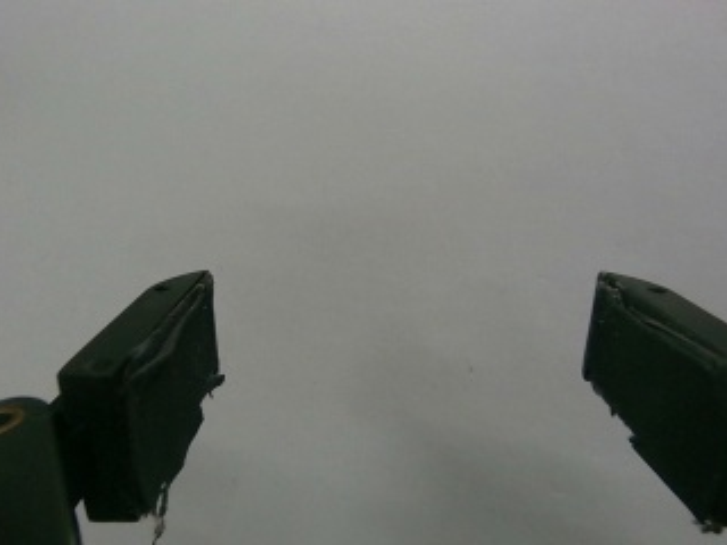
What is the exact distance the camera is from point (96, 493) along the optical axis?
67 millimetres

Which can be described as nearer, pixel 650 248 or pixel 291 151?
pixel 650 248

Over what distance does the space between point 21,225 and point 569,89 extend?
0.233 meters

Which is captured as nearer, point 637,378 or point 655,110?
point 637,378

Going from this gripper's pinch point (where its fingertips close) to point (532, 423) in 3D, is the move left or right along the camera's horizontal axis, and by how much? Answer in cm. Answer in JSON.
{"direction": "right", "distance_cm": 3.9}

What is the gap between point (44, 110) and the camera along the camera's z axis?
0.210m

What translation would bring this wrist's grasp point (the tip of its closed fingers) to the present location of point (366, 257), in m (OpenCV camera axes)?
(-0.006, -0.011, 0.055)

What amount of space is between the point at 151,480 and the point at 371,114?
0.177 meters

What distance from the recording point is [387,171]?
19.2 cm

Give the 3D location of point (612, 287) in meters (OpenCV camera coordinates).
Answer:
(0.044, 0.003, 0.089)

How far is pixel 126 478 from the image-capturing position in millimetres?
66

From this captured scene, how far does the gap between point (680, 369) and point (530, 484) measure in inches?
2.71

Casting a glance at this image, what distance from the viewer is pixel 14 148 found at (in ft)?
0.642

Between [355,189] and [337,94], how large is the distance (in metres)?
0.060

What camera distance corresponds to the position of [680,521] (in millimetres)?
122

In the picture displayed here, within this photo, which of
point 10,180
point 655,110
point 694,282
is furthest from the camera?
point 655,110

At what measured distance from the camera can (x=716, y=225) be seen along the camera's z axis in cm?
18.1

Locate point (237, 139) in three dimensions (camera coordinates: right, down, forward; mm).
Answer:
(-51, -54, 200)

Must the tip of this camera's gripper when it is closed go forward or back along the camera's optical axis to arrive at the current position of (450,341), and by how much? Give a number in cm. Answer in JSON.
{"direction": "forward", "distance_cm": 3.7}

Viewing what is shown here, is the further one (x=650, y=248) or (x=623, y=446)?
(x=650, y=248)

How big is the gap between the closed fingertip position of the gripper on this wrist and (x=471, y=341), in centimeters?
4.7

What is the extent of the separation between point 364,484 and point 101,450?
76mm

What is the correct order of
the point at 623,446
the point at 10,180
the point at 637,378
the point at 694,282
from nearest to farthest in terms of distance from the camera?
the point at 637,378 → the point at 623,446 → the point at 694,282 → the point at 10,180

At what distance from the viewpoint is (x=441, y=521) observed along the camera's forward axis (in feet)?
0.397

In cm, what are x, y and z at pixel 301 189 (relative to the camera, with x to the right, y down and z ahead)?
(-2.3, -3.1, 18.5)

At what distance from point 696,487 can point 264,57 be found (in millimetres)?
233

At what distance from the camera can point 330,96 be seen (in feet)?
0.719
